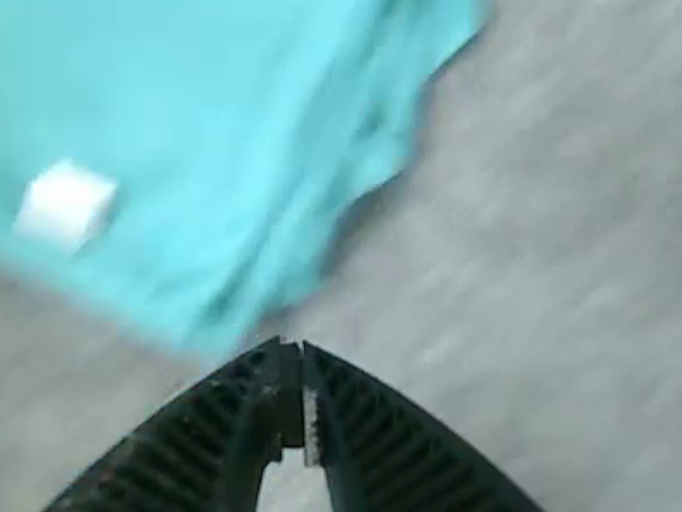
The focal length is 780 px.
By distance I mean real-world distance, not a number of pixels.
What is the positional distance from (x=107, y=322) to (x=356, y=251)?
75 mm

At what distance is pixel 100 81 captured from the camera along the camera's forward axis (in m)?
0.209

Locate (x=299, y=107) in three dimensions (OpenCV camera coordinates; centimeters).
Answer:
(-1.1, -4.1, 21.4)

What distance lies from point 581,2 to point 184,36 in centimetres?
10.8

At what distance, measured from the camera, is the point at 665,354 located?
0.796 feet

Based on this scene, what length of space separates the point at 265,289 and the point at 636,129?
11.6 cm

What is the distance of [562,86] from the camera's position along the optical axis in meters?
0.218

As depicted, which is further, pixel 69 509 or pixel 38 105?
pixel 38 105

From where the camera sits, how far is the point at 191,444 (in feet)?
0.345

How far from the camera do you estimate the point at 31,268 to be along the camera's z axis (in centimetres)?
22.1

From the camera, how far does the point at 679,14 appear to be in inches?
8.43

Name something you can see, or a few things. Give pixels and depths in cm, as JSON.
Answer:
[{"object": "teal shirt", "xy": [124, 42], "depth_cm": 20.7}, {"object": "white tag", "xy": [66, 203], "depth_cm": 21.7}]

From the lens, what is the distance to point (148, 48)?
20.8cm

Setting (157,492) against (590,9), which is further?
(590,9)

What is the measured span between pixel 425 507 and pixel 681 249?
0.555 feet

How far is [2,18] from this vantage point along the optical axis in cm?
20.3

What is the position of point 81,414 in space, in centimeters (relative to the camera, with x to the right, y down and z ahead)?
(-7.7, 4.7, 23.5)
